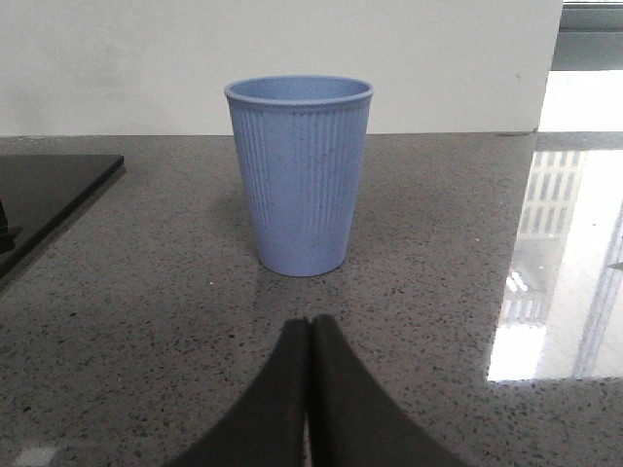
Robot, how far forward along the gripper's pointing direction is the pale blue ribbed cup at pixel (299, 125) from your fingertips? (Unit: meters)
0.134 m
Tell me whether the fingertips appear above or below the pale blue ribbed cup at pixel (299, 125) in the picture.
below
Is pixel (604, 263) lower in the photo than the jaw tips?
no
